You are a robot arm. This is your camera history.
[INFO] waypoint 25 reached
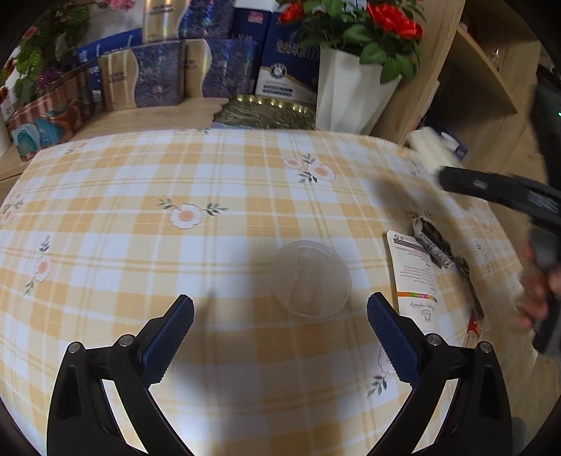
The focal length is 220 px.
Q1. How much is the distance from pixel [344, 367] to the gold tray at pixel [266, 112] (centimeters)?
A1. 48.7 cm

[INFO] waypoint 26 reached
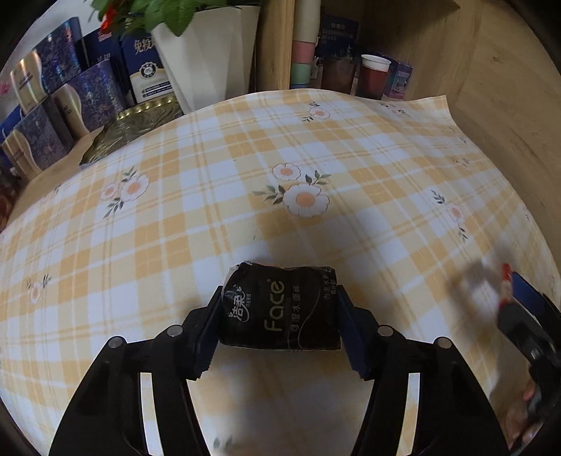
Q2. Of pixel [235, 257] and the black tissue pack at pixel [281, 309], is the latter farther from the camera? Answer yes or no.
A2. no

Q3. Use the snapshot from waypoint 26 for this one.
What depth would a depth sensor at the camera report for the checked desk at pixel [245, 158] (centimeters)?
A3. 21.1 cm

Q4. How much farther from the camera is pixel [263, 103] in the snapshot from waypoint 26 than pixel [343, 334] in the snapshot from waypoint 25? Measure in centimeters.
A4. 12.9 cm

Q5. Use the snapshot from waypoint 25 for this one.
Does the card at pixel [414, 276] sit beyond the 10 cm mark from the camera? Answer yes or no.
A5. yes

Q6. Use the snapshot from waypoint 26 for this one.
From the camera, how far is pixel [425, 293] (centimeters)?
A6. 13.6 cm

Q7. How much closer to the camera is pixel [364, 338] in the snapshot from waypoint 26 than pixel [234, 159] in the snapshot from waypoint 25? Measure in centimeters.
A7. 17.6 cm

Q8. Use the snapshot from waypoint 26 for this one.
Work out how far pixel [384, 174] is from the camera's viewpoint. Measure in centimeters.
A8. 20.8 cm

